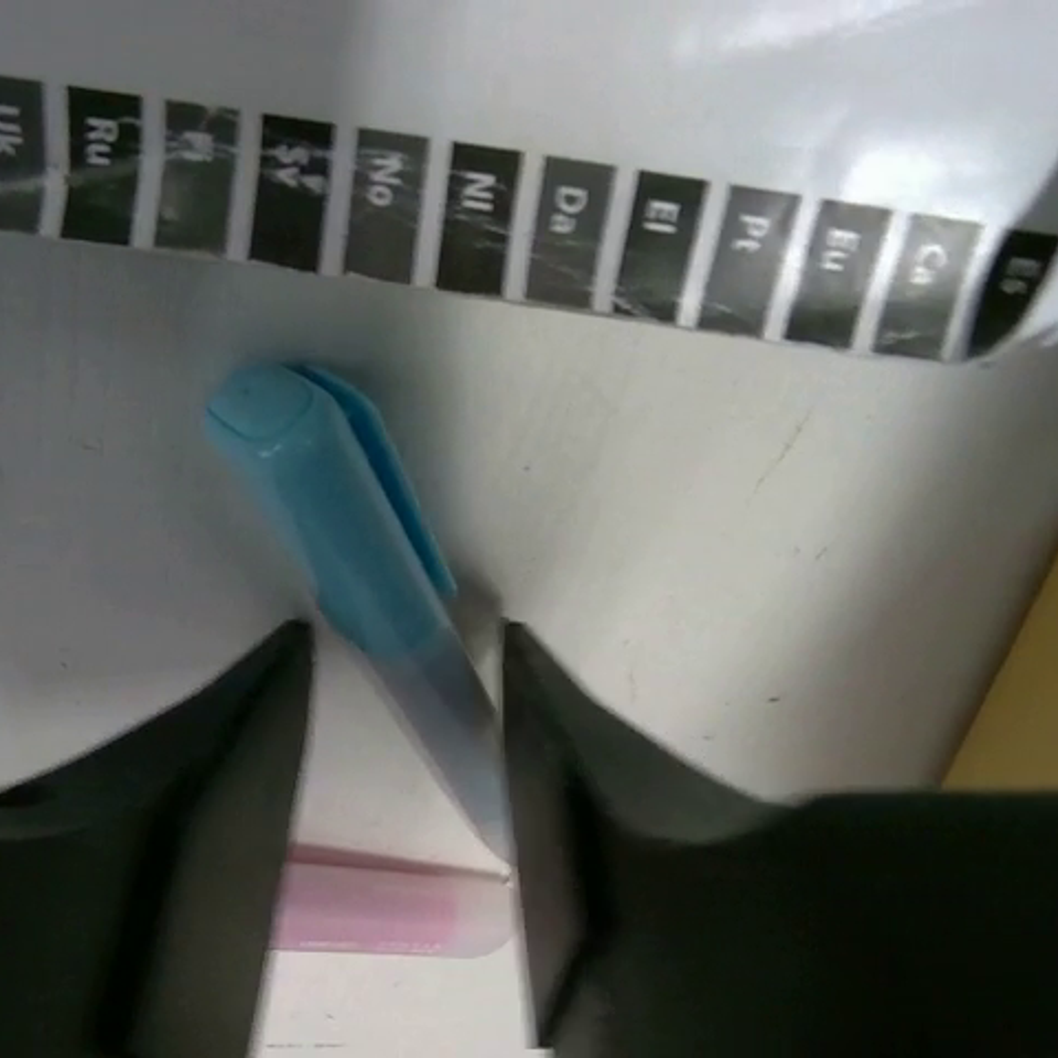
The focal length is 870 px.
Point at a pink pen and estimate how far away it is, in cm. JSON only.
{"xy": [375, 909], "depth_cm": 19.9}
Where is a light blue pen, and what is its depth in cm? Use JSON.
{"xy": [362, 563], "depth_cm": 11.1}
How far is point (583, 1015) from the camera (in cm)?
7.3
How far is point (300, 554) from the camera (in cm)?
11.2
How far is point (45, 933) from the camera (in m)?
0.054
